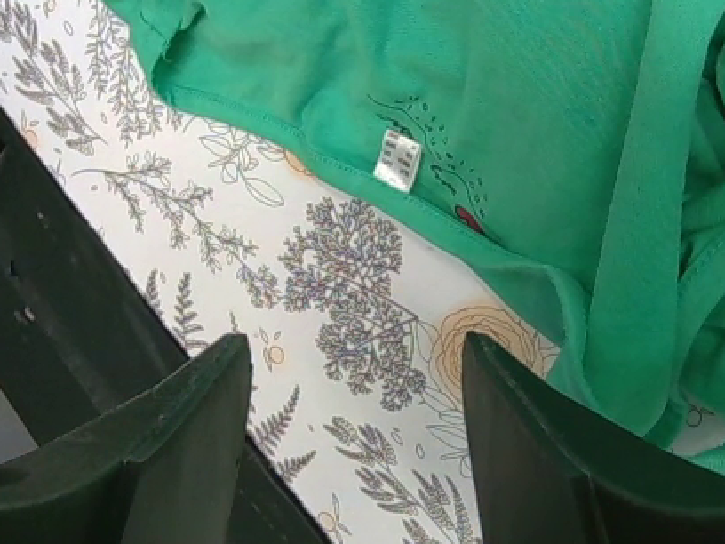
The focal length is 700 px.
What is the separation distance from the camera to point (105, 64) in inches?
12.45

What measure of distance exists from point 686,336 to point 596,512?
120 millimetres

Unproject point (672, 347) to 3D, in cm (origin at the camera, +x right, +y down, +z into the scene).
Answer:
(7.6, 1.8, 17.1)

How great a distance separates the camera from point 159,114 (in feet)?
1.002

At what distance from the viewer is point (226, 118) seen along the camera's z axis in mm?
284

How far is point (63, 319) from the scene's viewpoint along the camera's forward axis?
1.168 ft

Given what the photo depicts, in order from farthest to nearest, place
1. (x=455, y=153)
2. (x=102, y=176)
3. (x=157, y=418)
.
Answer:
(x=102, y=176), (x=455, y=153), (x=157, y=418)

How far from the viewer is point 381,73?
217 millimetres

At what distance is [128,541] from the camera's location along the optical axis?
74 millimetres

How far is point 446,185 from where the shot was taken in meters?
0.235

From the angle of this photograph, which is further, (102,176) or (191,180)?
(102,176)

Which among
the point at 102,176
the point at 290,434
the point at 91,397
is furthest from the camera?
the point at 91,397

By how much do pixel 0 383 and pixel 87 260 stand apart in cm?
10.7

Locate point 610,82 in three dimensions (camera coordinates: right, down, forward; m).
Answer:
(0.058, -0.044, 0.161)

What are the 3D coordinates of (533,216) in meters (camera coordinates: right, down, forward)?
(0.048, -0.016, 0.194)

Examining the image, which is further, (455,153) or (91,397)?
(91,397)

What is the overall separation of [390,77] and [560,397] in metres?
0.139

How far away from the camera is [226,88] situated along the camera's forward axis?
11.10 inches

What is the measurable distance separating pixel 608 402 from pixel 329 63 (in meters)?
0.137

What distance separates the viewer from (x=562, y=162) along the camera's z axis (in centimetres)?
17.7

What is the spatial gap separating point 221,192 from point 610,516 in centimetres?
25.4

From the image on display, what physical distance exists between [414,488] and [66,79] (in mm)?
246

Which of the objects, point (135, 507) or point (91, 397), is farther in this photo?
point (91, 397)
